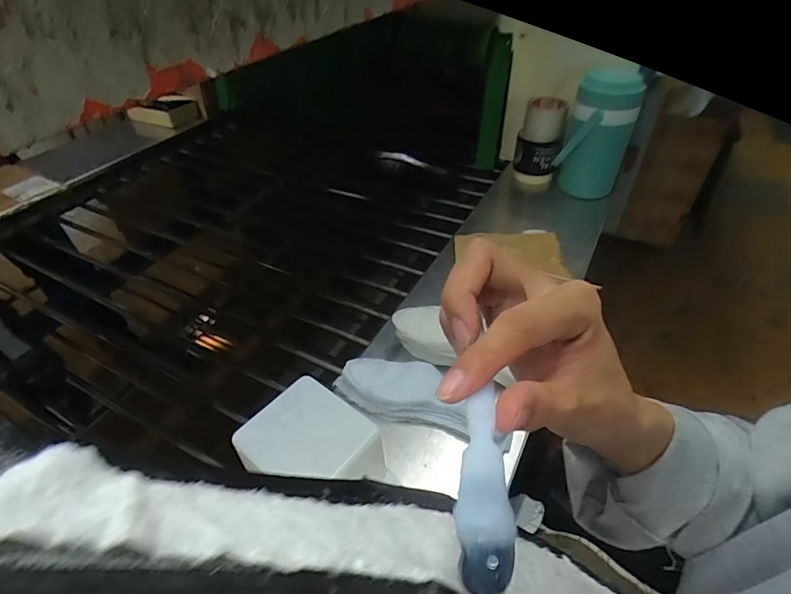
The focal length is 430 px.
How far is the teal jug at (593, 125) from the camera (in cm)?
86.0
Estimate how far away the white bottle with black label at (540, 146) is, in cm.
94.4
